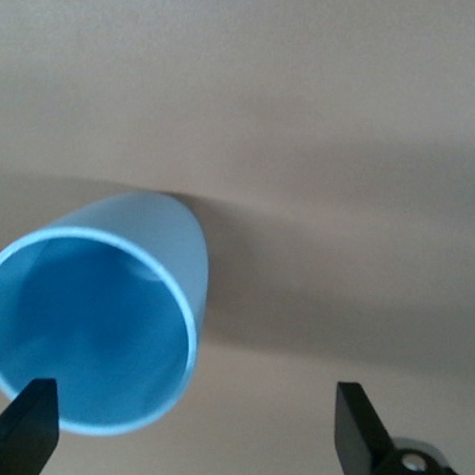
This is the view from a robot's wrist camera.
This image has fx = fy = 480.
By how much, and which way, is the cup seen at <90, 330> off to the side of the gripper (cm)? left 5.4
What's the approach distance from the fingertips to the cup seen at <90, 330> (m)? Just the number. 0.055
